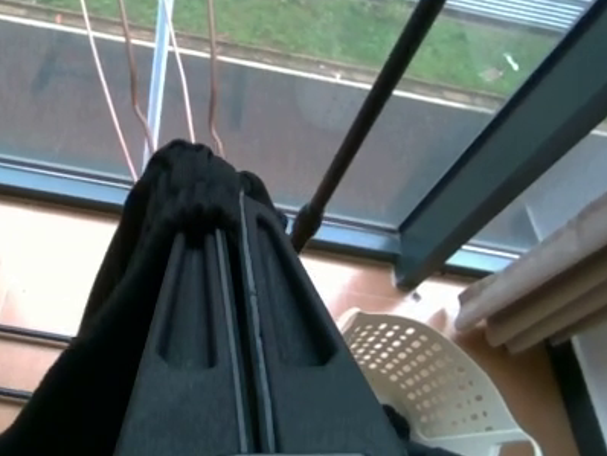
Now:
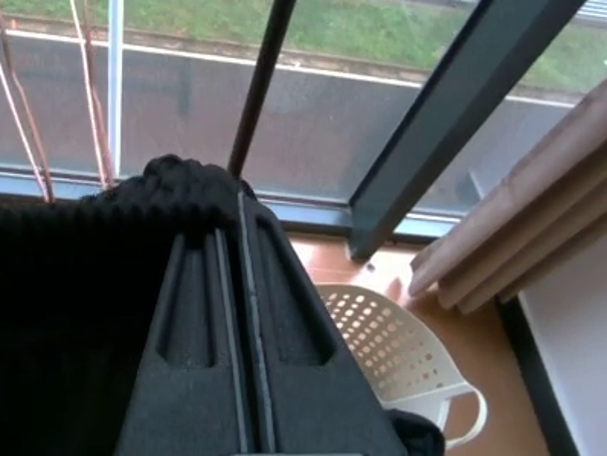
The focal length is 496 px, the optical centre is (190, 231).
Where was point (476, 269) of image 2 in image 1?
[531, 309]
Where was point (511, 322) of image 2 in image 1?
[562, 367]
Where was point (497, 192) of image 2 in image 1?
[563, 234]
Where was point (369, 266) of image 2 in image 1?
[415, 295]
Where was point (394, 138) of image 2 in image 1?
[455, 167]
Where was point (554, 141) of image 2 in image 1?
out of view
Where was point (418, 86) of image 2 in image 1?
[487, 117]
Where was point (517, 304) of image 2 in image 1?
[570, 349]
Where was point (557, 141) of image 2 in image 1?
out of view
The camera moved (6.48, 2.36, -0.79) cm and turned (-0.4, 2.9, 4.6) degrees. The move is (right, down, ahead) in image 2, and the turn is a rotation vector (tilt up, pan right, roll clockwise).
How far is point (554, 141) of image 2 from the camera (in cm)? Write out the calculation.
In image 1: out of view, so can't triangulate
Estimated depth ≈ 104.4 cm
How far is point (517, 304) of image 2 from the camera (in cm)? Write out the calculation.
In image 1: (570, 349)
Lens distortion: too large to triangulate
Estimated depth ≈ 147.2 cm
